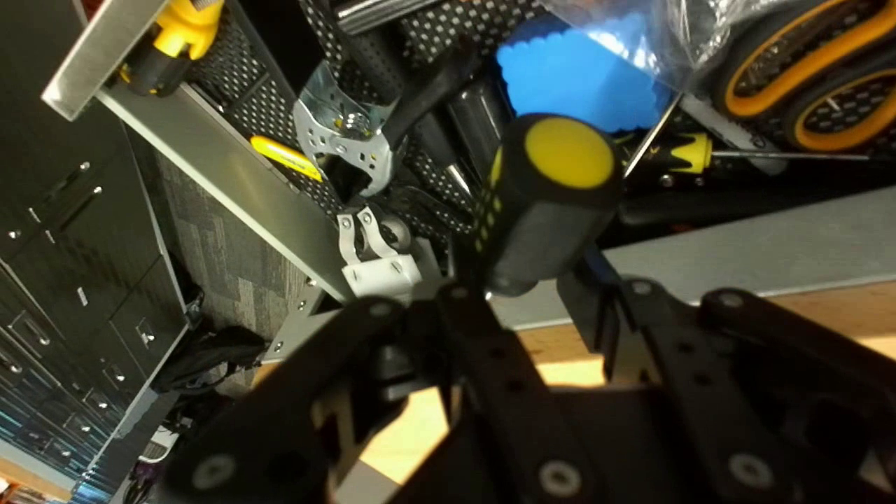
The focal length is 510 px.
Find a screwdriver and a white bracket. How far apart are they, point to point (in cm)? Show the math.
Screwdriver: at (553, 204), depth ≈ 11.8 cm
White bracket: at (382, 276), depth ≈ 39.3 cm
Difference across the image ≈ 8.0 cm
Depth difference = 39.3 - 11.8 = 27.5 cm
Total distance = √(difference across the image² + depth difference²) = √(8.0² + 27.5²) = 28.6 cm
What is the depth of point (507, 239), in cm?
13.1
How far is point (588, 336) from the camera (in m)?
0.145
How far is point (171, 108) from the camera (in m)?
0.369
